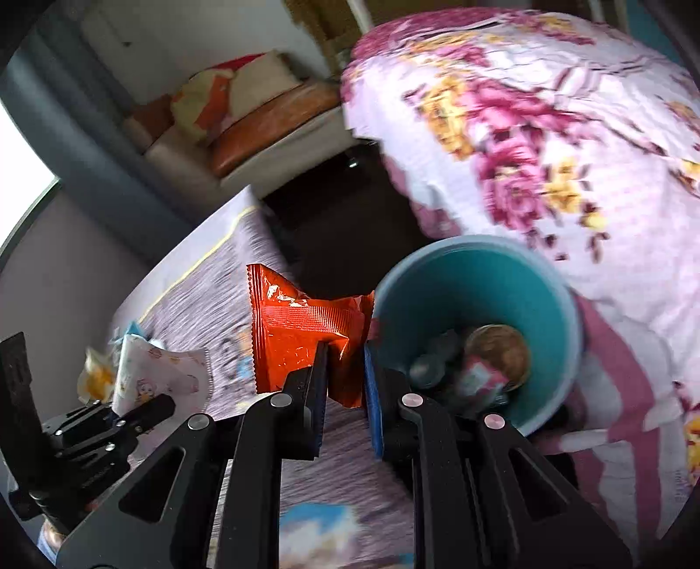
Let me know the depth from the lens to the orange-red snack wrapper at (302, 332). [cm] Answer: 12.8 cm.
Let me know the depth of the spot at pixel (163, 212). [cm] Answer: 87.8 cm.
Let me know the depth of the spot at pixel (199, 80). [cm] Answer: 102.9 cm.
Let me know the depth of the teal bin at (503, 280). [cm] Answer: 31.0 cm.
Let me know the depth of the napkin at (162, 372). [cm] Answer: 14.9 cm.
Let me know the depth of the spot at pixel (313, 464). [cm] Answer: 18.1 cm.
